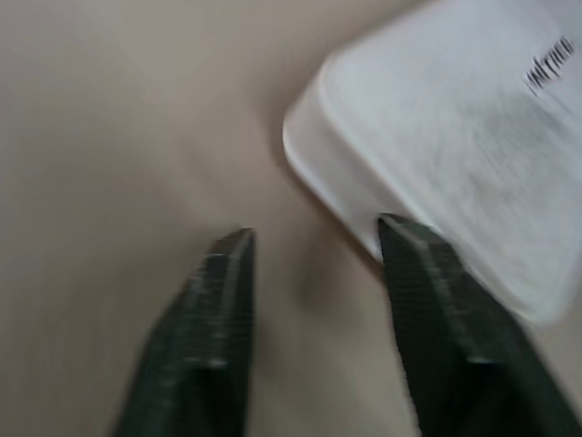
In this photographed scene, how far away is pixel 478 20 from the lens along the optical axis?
151 mm

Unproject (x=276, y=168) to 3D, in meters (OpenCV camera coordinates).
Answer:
(-0.004, -0.015, 0.116)

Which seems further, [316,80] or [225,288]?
[316,80]

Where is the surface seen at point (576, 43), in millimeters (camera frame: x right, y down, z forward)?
(127, -78, 179)

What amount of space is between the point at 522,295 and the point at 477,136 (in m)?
0.049

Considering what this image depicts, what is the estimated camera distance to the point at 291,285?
0.103 m

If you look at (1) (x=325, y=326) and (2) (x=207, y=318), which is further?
(1) (x=325, y=326)

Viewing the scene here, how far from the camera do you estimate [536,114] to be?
0.143 metres

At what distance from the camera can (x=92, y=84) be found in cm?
10.3

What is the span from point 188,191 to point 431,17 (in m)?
0.105

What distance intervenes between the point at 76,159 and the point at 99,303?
0.036m

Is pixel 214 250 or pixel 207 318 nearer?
pixel 207 318

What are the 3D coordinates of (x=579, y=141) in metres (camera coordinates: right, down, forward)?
(0.105, -0.028, 0.147)

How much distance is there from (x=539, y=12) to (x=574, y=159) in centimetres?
7.8

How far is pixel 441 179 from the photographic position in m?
0.112

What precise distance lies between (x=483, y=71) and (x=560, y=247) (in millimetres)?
66

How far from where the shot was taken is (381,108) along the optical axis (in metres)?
0.112

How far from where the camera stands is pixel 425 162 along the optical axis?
11.2 cm

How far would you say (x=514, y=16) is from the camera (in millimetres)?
163

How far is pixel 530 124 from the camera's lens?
0.139 meters

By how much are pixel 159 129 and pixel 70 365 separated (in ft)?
0.201
